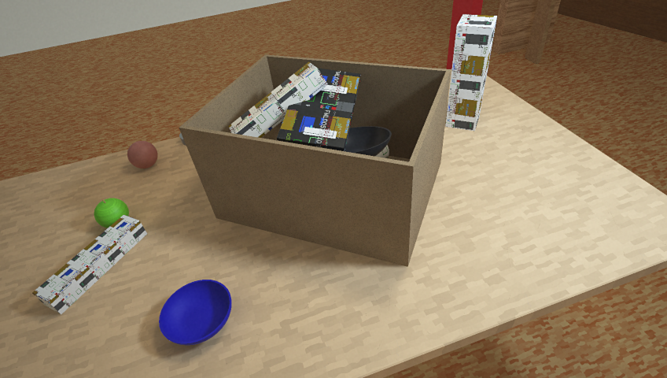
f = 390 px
Operator: how far the spot at x=359, y=94 from the spot at x=372, y=161
I need it in centimetres. Roughly is fine.
Robot: 32 centimetres.
Operator: Straight-line distance, the box at x=323, y=113 to the bowl at x=195, y=312 (centimetres)? Roughly is fine.
Robot: 40 centimetres.
Operator: Guess how far the bowl at x=195, y=312 is from the lens. I need it in centimetres. Roughly is fine.
Robot: 64 centimetres.
Operator: What is the distance between the camera and the box at x=323, y=113 (centimetres)? Roughly is fine.
Robot: 71 centimetres.
Operator: How far back from the lens is the spot at x=209, y=324 (centimetres)? Roughly is fine.
Robot: 62 centimetres.
Operator: Depth of the spot at x=372, y=161 from the viewer (centimetres)? Roughly is fine.
Robot: 55 centimetres.
Operator: If you stretched a string from the spot at x=209, y=324 straight to the spot at x=319, y=103, how long would it be (centimetres)? Roughly is fine.
Robot: 42 centimetres.
